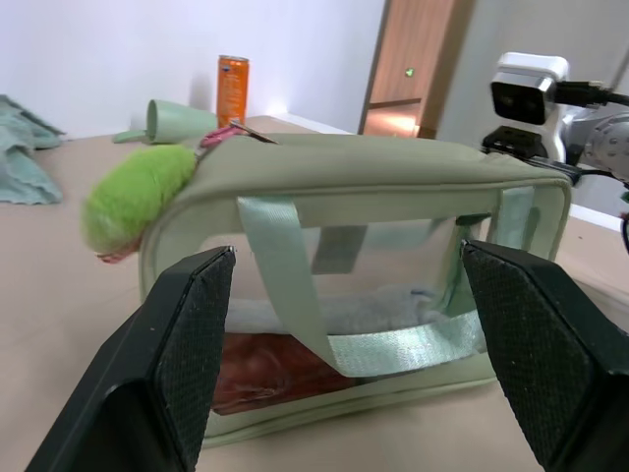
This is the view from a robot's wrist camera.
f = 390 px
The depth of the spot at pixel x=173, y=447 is 64 millimetres.
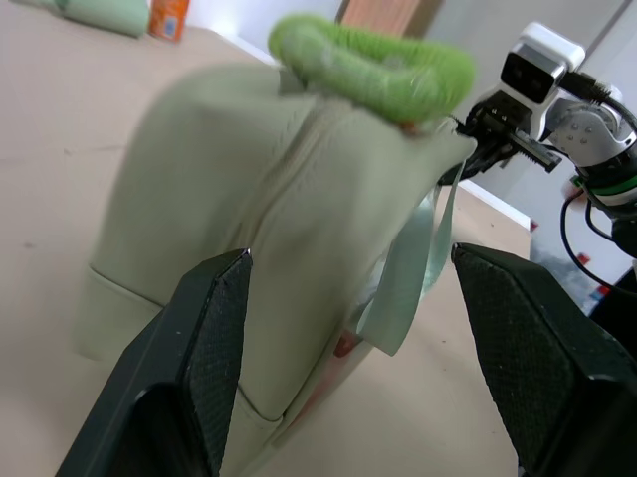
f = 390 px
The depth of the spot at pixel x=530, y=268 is 78 millimetres.
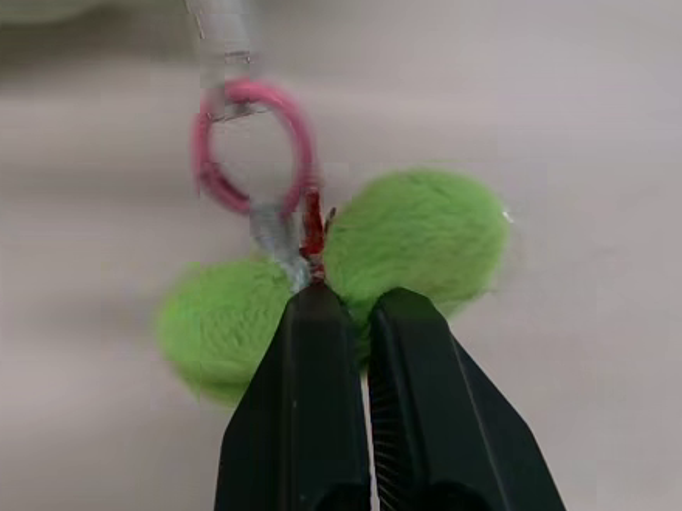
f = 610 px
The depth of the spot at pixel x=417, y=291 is 94 millimetres.
